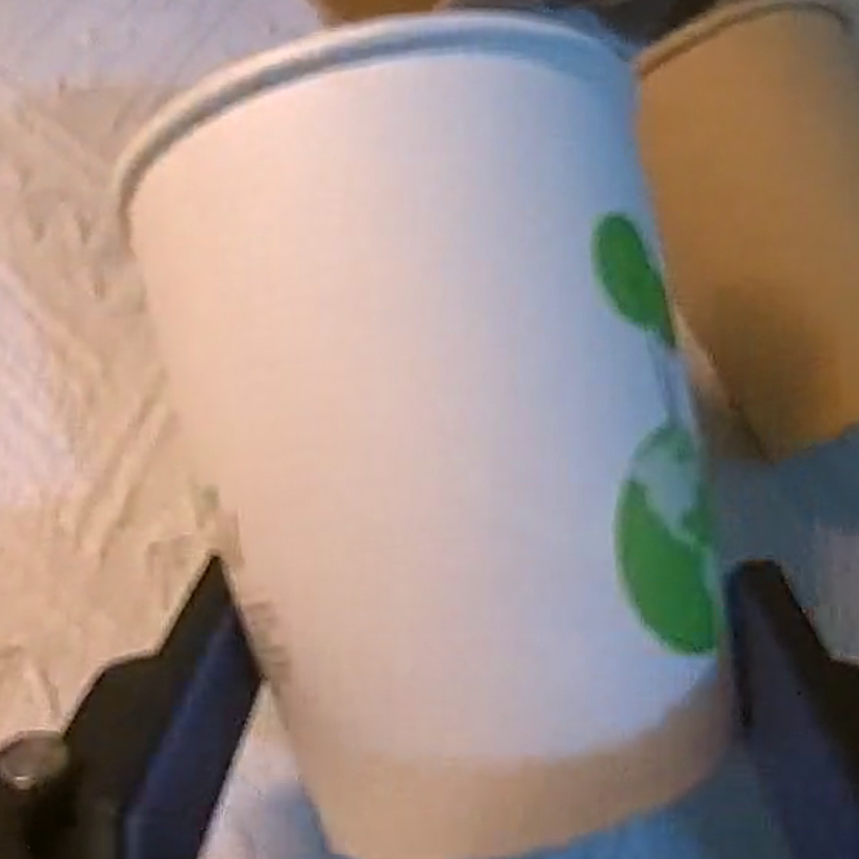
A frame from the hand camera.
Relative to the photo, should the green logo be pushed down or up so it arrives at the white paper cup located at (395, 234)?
Up.
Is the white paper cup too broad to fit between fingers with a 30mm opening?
Yep.
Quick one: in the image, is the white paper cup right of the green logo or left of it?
Left.
